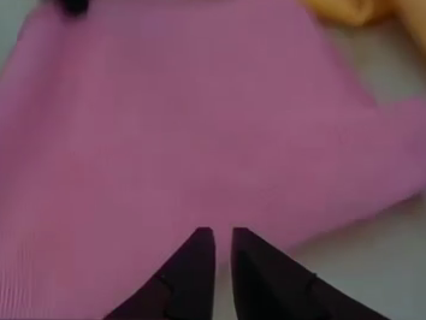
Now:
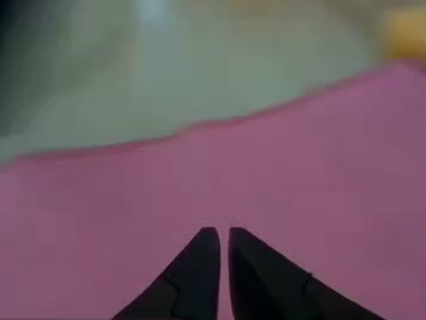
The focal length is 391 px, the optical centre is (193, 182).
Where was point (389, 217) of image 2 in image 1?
[192, 161]
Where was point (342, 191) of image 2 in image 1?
[146, 144]
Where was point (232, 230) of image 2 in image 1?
on the gripper
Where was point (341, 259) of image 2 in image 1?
[146, 214]
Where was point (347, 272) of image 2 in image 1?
[151, 226]
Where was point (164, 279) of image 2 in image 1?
on the gripper
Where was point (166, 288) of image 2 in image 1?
on the gripper
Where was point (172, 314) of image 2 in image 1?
on the gripper
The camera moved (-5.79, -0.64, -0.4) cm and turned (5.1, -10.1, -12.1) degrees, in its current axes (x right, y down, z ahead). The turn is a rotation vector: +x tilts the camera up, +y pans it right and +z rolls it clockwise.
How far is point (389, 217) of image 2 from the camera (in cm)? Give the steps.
In image 1: (192, 161)
Lens distortion: small
Without the rotation = (192, 161) rotated by (-5.1, 10.1, 12.1) degrees = (262, 203)
Shift in x = 262 − 389 = -127 px
Pixels from centre = 262 − 193 = 69 px
Depth = (focal length × move right − pixels from centre × move ahead) / shift = (391 × (-5.79) − 69 × (-0.4)) / (-127) = (-2263.89 − (-27.6)) / (-127) = -2236.29 / (-127) = 17.6 cm
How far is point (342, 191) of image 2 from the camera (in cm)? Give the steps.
In image 1: (146, 144)
Lens distortion: small
Without the rotation = (146, 144) rotated by (-5.1, 10.1, 12.1) degrees = (220, 177)
Shift in x = 220 − 342 = -122 px
Pixels from centre = 220 − 193 = 27 px
Depth = (focal length × move right − pixels from centre × move ahead) / shift = (391 × (-5.79) − 27 × (-0.4)) / (-122) = (-2263.89 − (-10.8)) / (-122) = -2253.09 / (-122) = 18.5 cm
